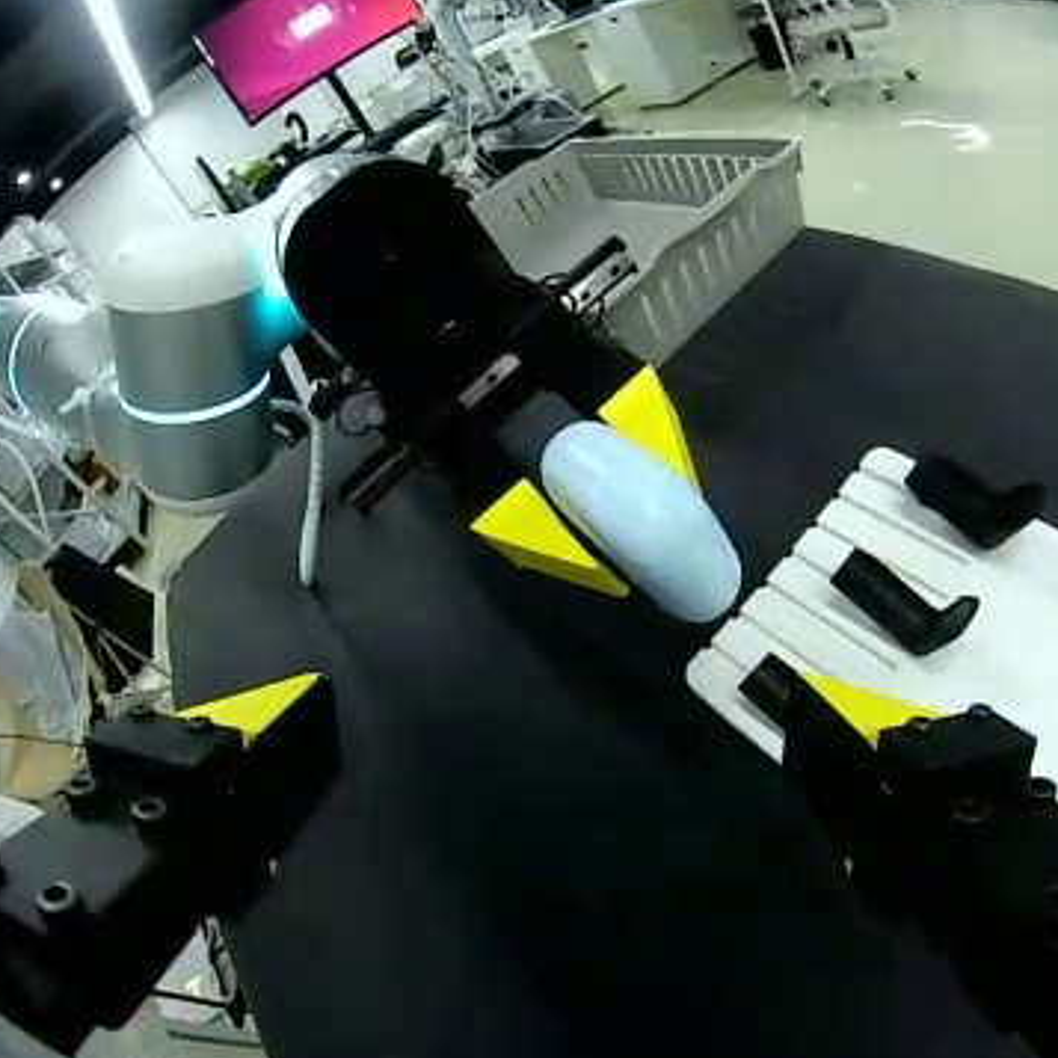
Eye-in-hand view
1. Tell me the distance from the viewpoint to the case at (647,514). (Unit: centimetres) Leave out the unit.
13
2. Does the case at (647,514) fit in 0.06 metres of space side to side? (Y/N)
Y
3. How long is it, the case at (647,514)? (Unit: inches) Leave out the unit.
2
